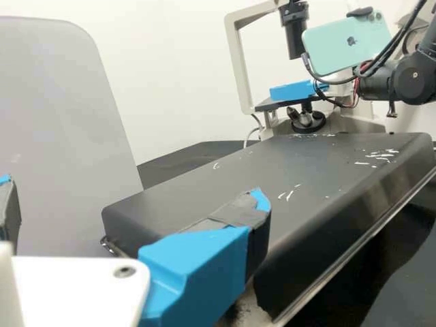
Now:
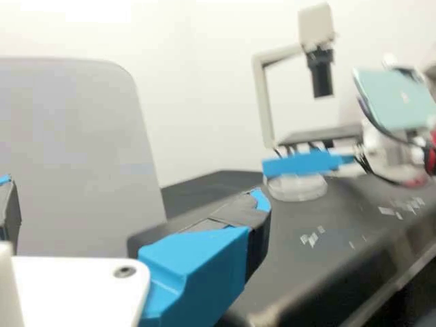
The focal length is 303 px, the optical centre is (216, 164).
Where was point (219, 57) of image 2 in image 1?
[191, 21]
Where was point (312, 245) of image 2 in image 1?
[287, 199]
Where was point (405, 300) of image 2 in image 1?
[380, 247]
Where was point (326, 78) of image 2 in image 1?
[300, 35]
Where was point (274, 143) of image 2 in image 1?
[252, 108]
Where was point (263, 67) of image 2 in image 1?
[237, 27]
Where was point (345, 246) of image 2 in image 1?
[321, 197]
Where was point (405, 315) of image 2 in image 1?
[380, 260]
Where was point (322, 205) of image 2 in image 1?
[299, 162]
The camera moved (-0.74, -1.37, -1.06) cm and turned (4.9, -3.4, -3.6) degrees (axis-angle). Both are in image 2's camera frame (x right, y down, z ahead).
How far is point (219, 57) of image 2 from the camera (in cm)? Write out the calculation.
Match in image 1: (191, 21)
Lens distortion: small
Without the rotation = (191, 21) rotated by (-4.9, 3.4, 3.6) degrees = (217, 51)
Parallax in y = 51 - 57 = -6 px, too small to triangulate
Depth ~ 117.4 cm
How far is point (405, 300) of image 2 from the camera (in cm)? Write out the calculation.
Match in image 1: (380, 247)
Lens distortion: too large to triangulate
Depth ~ 30.6 cm
